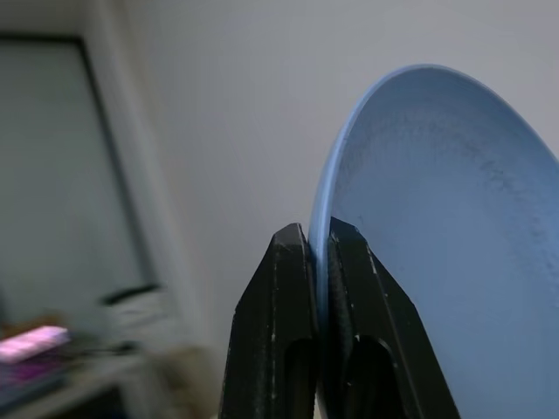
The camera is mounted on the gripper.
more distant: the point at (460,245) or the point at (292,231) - the point at (460,245)
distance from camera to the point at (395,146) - 5.5 inches
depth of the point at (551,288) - 6.9 inches
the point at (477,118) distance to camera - 6.4 inches
